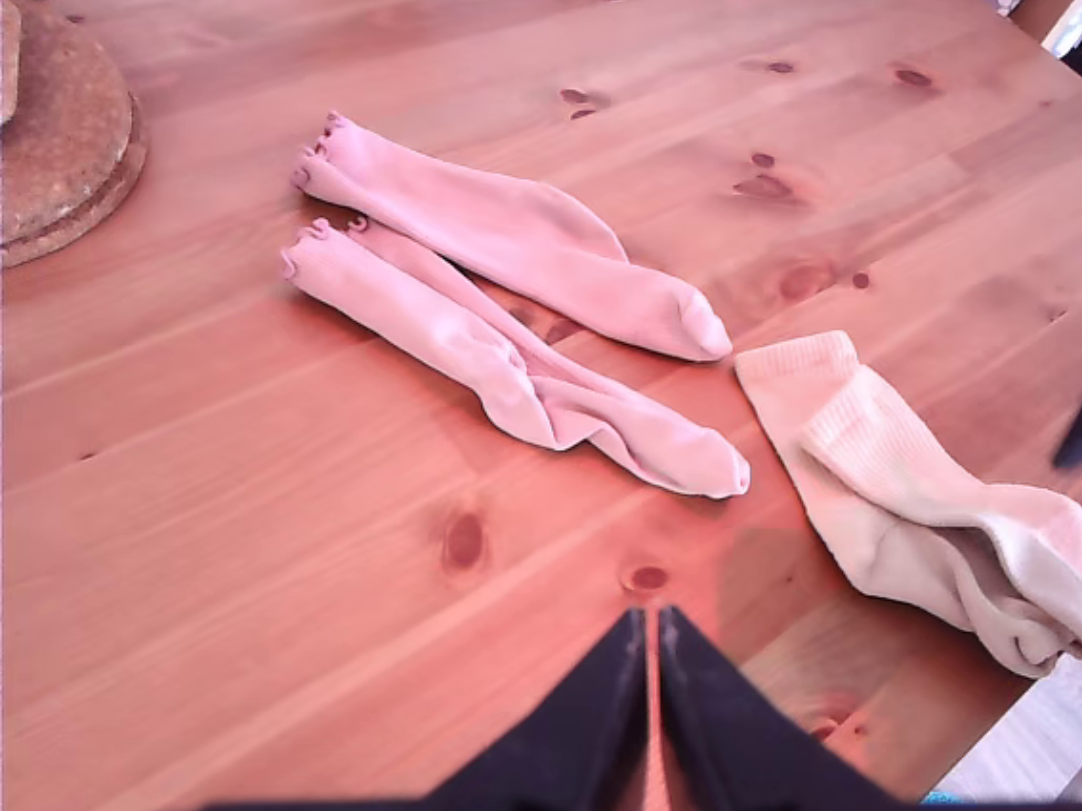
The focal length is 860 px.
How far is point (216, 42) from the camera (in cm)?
51.7
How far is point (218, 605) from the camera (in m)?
0.35
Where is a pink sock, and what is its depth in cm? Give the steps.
Location: (541, 397)
Edges: (301, 235), (714, 497)
Apparent size = sqrt((714 - 301)**2 + (497 - 235)**2) = 489 px
Physical size ~ 23.5 cm
Depth = focal length * physical size / apparent size = 860 * 23.5 / 489 = 41.3 cm
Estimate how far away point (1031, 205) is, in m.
0.60
